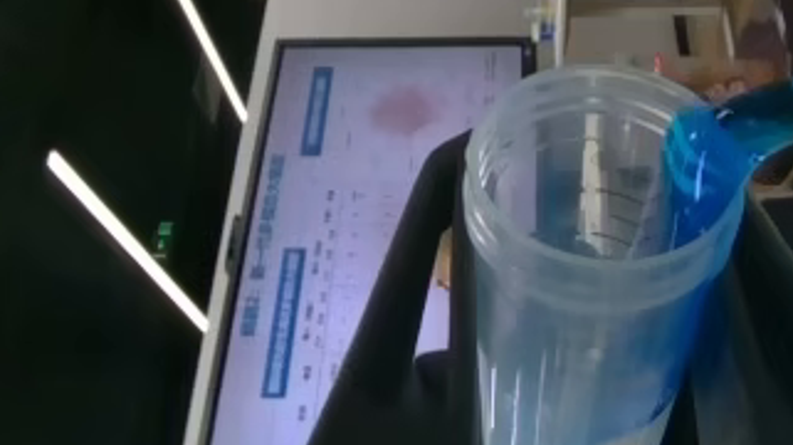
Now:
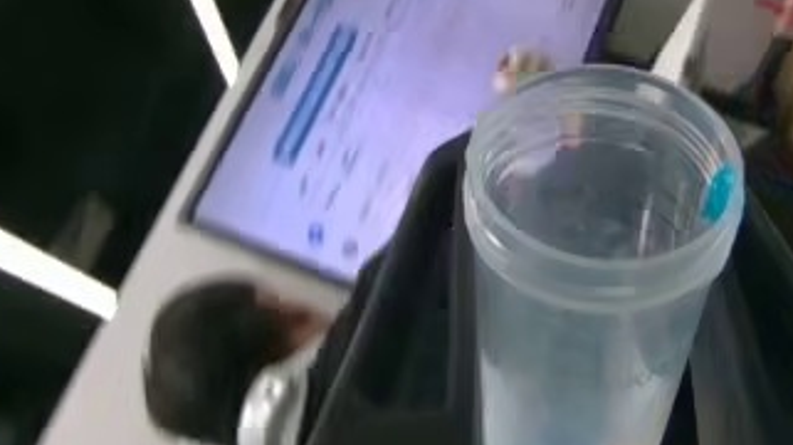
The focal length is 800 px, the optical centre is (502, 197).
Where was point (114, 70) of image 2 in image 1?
[92, 372]
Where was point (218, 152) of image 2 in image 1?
[210, 412]
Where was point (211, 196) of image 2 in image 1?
out of view
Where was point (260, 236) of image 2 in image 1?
out of view
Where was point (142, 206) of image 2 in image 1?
out of view
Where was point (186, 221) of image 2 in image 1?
out of view
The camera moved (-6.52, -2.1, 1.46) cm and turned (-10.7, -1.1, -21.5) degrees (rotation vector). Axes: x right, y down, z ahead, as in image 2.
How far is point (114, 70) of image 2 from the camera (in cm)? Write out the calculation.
In image 1: (92, 372)
Lens distortion: small
Without the rotation = (92, 372) rotated by (10.7, 1.1, 21.5) degrees = (106, 66)
Parallax in x = 106 - 114 = -8 px, too small to triangulate
Estimated depth ~ 461.1 cm
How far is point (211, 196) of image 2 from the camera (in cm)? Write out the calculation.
In image 1: out of view, so can't triangulate
Estimated depth ~ 281.5 cm
